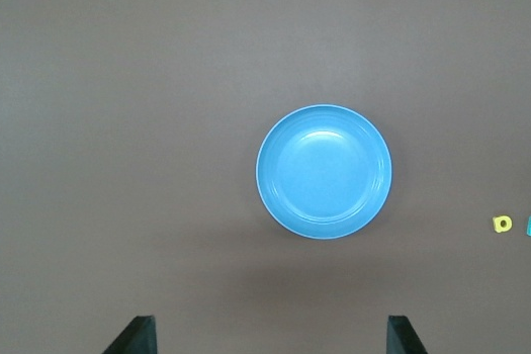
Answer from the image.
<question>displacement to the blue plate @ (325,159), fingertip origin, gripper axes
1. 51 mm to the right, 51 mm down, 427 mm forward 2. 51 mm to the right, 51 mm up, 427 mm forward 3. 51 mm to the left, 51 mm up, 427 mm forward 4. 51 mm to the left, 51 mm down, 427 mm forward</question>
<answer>2</answer>
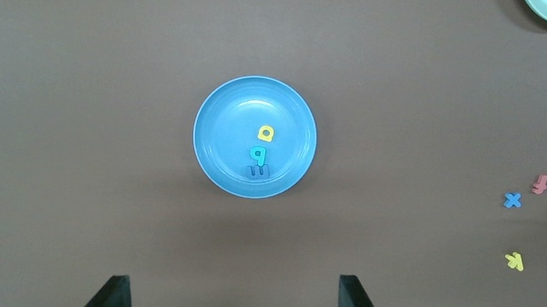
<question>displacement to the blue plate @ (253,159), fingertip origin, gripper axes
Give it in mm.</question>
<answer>3 mm to the right, 8 mm up, 425 mm forward</answer>
